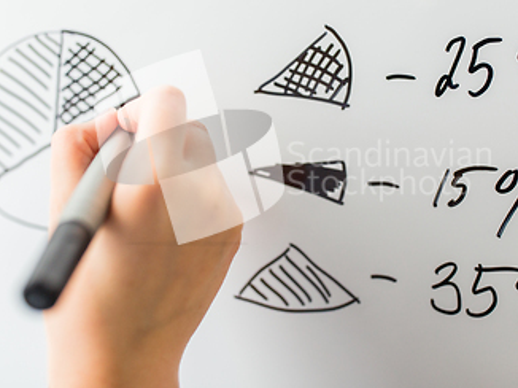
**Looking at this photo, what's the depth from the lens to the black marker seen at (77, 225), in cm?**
It's 28.4 centimeters away.

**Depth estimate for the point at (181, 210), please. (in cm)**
I'd say 33.9 centimeters.

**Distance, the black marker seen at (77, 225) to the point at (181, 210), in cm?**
I'd say 7.0 centimeters.

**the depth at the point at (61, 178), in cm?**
Depth: 36.1 centimeters.

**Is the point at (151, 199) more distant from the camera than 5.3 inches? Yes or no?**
yes

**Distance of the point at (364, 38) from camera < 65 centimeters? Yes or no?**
yes

